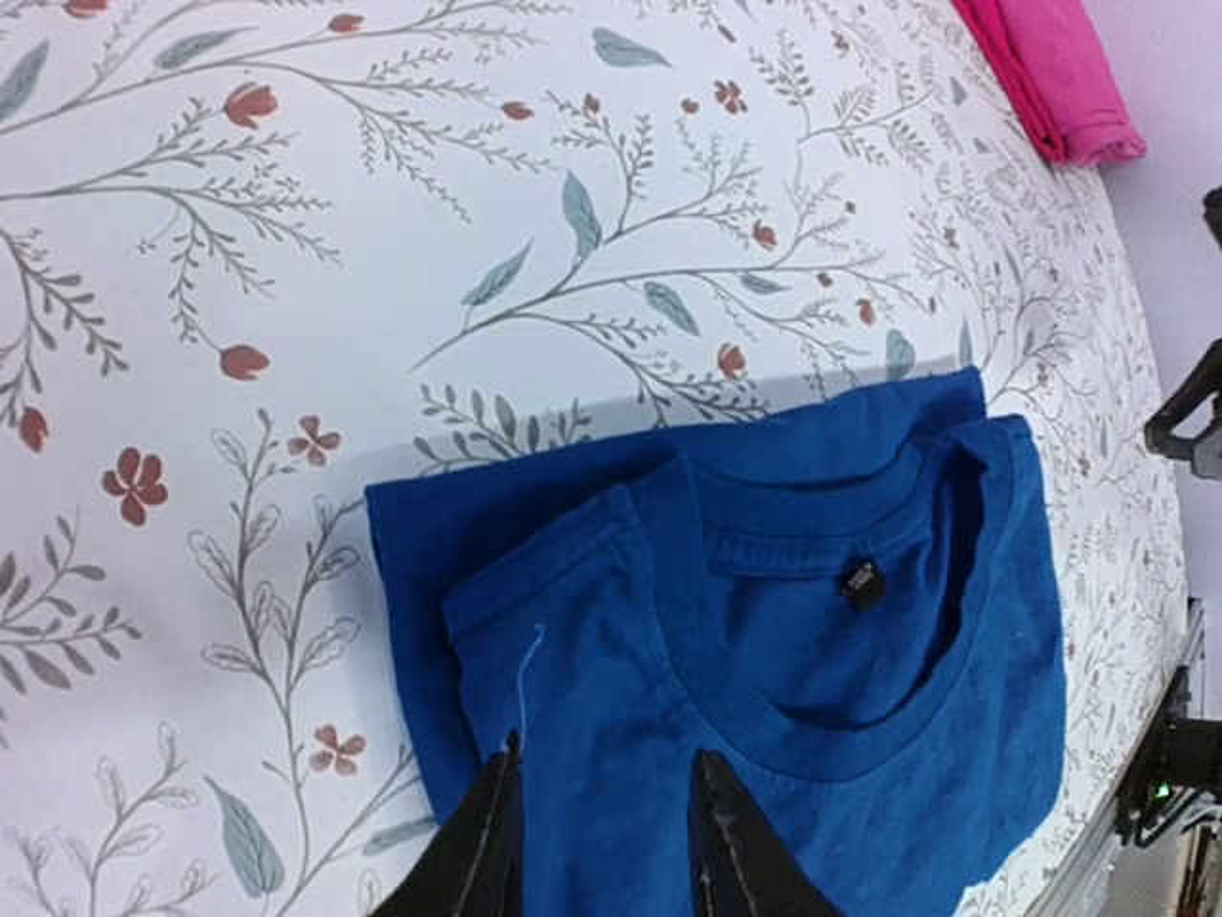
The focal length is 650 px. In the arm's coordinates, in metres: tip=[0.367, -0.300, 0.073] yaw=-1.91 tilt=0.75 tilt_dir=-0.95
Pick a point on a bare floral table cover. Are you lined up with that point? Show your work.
Bare floral table cover: at (329, 249)
Spot straight below the gripper: (508, 712)
Error right in the image ~ -0.042 m
Error up in the image ~ 0.110 m
Image right, in the arm's axes = (cos(yaw), sin(yaw)) = (cos(-1.91), sin(-1.91)) = (-0.333, -0.943)
Image up, in the arm's axes = (-sin(yaw), cos(yaw)) = (0.943, -0.333)
Move = error right * image right + error up * image up = -0.042 * (-0.333, -0.943) + 0.110 * (0.943, -0.333) = (0.118, 0.003) m
New position = tip + move = (0.367, -0.300) + (0.118, 0.003) = (0.485, -0.297) m
Length of the move = sqrt(0.118**2 + 0.003**2) = 0.118 m
Lined up (within 0.02 m)? 0.118 >= 0.02, so no
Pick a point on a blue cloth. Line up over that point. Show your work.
Blue cloth: at (673, 621)
Spot straight below the gripper: (508, 712)
Error right in the image ~ 0.041 m
Error up in the image ~ 0.019 m
Image right, in the arm's axes = (cos(yaw), sin(yaw)) = (cos(-1.91), sin(-1.91)) = (-0.333, -0.943)
Image up, in the arm's axes = (-sin(yaw), cos(yaw)) = (0.943, -0.333)
Move = error right * image right + error up * image up = 0.041 * (-0.333, -0.943) + 0.019 * (0.943, -0.333) = (0.004, -0.045) m
New position = tip + move = (0.367, -0.300) + (0.004, -0.045) = (0.371, -0.345) m
Length of the move = sqrt(0.004**2 + (-0.045)**2) = 0.045 m
Lined up to begin with (within 0.02 m)? 0.045 >= 0.02, so no
